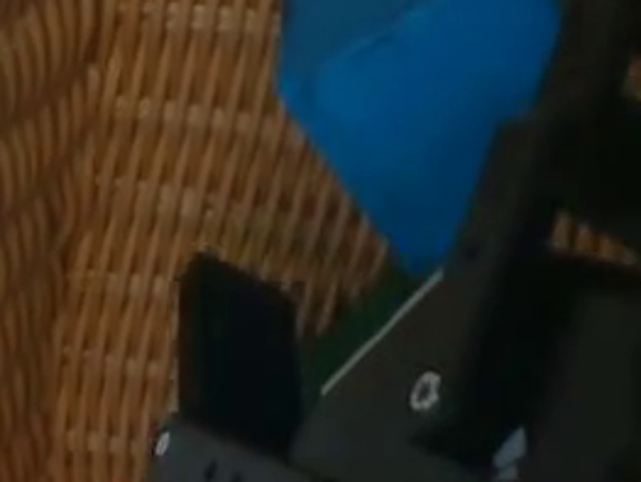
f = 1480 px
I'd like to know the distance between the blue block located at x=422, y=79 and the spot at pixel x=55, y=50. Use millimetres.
83 mm
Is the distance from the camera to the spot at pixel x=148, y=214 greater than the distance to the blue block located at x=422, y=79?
yes
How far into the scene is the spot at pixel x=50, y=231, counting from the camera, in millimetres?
336 mm
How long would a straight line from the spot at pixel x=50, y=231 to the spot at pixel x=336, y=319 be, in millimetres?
70 mm
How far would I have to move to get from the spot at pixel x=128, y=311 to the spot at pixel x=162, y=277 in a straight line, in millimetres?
14 mm
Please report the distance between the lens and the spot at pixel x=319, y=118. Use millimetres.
265 mm
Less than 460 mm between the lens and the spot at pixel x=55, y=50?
yes
